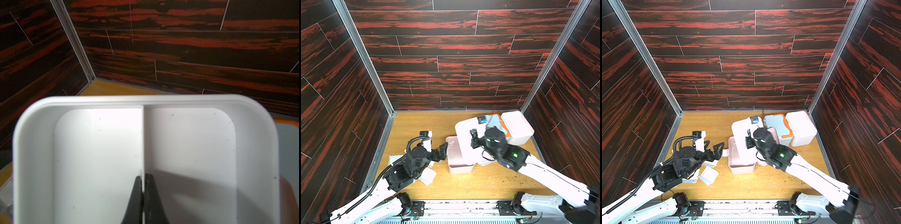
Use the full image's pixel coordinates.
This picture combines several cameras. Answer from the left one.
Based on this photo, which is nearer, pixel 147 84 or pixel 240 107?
pixel 240 107

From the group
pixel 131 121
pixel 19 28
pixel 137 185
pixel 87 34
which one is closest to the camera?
pixel 137 185

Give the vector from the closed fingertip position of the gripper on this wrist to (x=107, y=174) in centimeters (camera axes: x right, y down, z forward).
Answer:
(-2.9, -0.1, 0.7)

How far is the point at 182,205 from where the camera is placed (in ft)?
0.364

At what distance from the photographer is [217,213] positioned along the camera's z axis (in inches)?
4.39

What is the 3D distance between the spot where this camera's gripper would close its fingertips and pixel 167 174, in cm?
2.6

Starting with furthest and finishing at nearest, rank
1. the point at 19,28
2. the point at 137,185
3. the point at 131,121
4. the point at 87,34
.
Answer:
the point at 87,34
the point at 19,28
the point at 131,121
the point at 137,185

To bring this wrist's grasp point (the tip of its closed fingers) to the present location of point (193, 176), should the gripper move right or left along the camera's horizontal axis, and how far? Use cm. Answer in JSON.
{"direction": "right", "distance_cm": 4.3}

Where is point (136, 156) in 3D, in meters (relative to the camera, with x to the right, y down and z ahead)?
(-0.011, 0.035, 0.105)

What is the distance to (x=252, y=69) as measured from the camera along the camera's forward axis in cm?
44.7

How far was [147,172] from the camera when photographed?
107 mm

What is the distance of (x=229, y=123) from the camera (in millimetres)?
109

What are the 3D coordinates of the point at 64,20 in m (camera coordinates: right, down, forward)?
(-0.421, -0.420, 0.585)

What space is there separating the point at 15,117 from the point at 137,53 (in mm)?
601

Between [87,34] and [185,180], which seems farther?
[87,34]

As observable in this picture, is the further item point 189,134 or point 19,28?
point 19,28

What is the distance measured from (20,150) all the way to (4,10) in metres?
0.659

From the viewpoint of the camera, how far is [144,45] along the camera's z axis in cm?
52.5

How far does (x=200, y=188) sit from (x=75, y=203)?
105 millimetres

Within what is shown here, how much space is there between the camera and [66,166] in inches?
3.88

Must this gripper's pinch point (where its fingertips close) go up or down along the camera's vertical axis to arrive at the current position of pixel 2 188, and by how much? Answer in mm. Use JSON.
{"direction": "down", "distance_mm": 193}

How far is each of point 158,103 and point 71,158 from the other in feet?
0.269

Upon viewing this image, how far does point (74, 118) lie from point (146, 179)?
0.072 m

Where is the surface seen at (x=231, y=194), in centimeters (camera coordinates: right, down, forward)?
(6.8, 6.5, 11.1)

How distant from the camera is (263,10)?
344mm

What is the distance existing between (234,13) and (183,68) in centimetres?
21.2

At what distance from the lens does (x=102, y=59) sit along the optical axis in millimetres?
676
